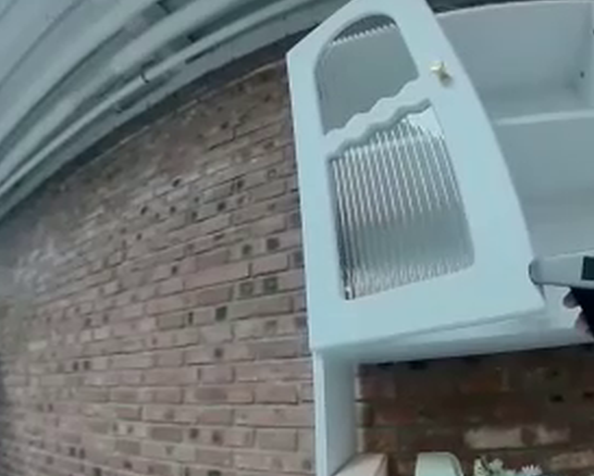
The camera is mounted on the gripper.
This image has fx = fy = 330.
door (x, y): (397, 192)
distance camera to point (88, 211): 1413 millimeters
